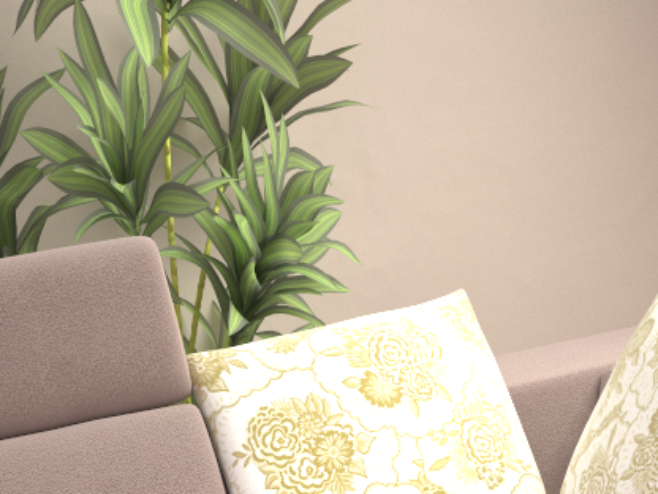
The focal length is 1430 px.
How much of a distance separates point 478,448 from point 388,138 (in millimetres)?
1232

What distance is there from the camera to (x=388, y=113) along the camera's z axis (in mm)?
3374

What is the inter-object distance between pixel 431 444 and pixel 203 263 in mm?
690

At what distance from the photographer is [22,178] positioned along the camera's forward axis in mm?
2591

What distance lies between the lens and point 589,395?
2.54m

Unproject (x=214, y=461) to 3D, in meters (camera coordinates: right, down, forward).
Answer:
(-0.18, 0.33, 2.25)

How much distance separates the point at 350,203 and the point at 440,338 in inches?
40.2

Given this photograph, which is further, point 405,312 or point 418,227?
point 418,227

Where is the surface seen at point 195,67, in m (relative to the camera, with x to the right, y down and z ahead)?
(-0.28, -0.36, 3.24)

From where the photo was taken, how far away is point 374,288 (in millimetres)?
3393

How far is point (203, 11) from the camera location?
8.37 feet

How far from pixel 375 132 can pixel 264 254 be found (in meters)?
0.71

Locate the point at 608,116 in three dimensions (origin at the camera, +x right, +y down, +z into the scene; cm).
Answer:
(66, -30, 354)

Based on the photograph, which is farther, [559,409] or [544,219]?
[544,219]

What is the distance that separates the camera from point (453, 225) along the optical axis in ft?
11.3

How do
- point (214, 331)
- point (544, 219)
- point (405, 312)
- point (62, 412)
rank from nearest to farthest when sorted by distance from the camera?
point (62, 412) < point (405, 312) < point (214, 331) < point (544, 219)

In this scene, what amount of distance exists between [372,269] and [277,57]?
0.99 m

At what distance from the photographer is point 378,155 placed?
3376mm

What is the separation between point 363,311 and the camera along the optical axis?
3389 mm

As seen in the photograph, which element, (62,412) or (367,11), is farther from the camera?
(367,11)

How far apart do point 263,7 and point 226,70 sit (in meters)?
0.13

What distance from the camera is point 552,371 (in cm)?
258

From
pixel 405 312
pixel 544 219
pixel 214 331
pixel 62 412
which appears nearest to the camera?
pixel 62 412
